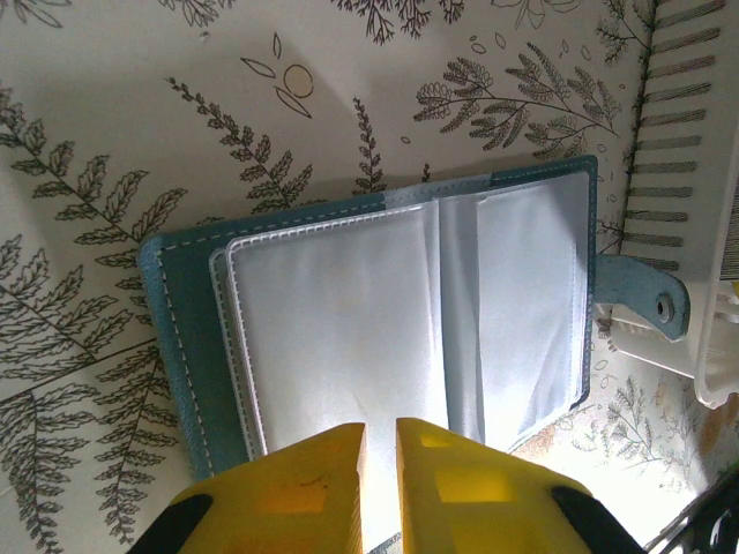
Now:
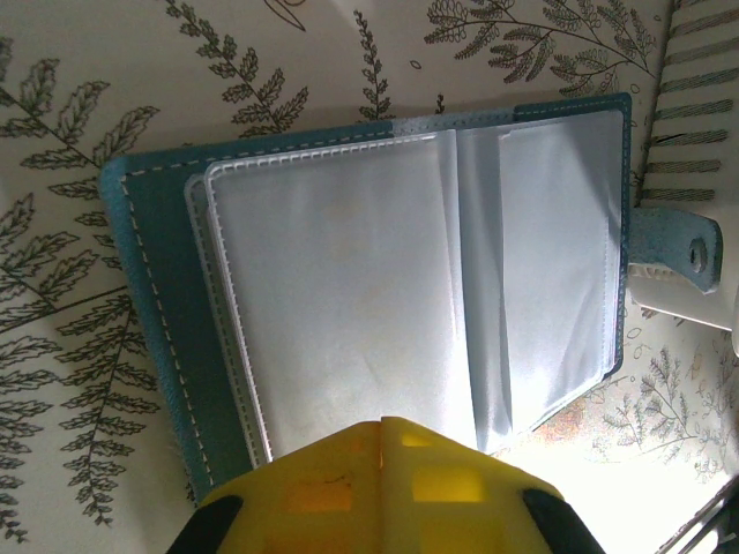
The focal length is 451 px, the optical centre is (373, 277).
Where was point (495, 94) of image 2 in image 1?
[476, 160]
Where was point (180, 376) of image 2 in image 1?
[198, 416]
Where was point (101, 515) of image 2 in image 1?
[124, 535]
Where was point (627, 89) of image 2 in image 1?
[594, 149]
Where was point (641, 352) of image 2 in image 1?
[607, 382]
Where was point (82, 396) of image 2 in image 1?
[114, 433]
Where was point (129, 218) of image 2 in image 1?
[162, 285]
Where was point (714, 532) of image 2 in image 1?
[679, 548]
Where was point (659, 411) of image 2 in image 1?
[625, 436]
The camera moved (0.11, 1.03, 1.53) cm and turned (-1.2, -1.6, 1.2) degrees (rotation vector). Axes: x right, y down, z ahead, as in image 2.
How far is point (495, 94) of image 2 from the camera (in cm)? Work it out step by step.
Same point in image 1: (476, 160)
Lens distortion: small
Corrected for the turn = (476, 160) rotated by (1.2, 1.6, -1.2) degrees = (487, 147)
Parallax in y = 147 - 94 = 53 px
Pixels from centre = 147 - 277 = -130 px
Depth = (focal length * move down - pixels from centre * move ahead) / parallax = (451 * 1.03 - (-130) * 1.53) / 53 = (464.53 - (-198.9)) / 53 = 663.43 / 53 = 12.5 cm
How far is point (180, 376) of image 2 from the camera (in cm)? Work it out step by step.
Same point in image 1: (198, 416)
Lens distortion: small
Corrected for the turn = (198, 416) rotated by (1.2, 1.6, -1.2) degrees = (216, 408)
Parallax in x = 216 - 180 = 36 px
Pixels from centre = 216 - 373 = -157 px
Depth = (focal length * move right - pixels from centre * move ahead) / parallax = (451 * 0.11 - (-157) * 1.53) / 36 = (49.61 - (-240.21)) / 36 = 289.82 / 36 = 8.1 cm
